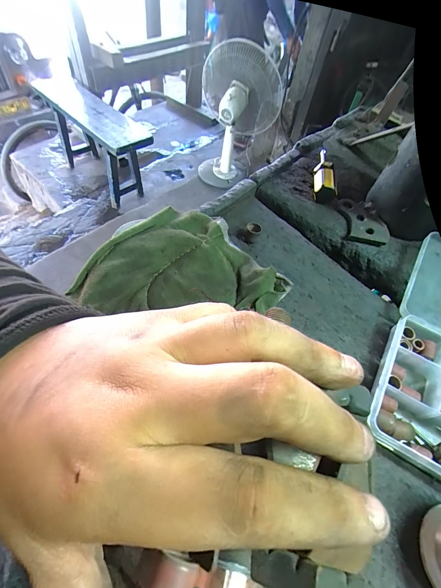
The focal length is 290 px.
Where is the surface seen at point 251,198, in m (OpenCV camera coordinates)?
(0.032, -0.098, 0.296)

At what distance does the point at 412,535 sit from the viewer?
164 millimetres

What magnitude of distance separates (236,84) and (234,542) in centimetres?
157.9

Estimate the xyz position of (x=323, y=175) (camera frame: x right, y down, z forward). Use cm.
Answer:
(10.6, -12.2, 29.5)

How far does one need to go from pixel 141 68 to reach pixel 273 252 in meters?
2.455

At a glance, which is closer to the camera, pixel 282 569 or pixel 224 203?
pixel 282 569

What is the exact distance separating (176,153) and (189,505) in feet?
8.276

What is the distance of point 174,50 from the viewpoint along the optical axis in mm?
2077

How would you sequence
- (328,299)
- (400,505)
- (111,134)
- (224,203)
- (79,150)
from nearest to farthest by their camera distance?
(400,505) → (328,299) → (224,203) → (111,134) → (79,150)

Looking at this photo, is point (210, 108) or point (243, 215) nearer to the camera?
point (243, 215)

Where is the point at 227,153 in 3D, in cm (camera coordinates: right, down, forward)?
(4.0, -80.2, 163.9)

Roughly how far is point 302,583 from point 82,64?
2613 mm

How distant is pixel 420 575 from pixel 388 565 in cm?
1.7

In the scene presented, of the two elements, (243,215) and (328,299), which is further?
(243,215)

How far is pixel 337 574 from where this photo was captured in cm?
9.0

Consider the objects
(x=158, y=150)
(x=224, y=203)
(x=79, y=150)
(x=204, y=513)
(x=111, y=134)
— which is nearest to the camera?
(x=204, y=513)

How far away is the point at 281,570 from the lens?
0.267ft

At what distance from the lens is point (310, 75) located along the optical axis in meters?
1.373

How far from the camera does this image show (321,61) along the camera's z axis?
4.276 feet

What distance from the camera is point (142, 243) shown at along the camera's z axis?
0.739 feet

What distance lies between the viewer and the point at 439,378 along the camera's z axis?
0.196 m

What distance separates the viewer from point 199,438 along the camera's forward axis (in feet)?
0.252

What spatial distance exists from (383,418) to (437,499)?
0.180 feet
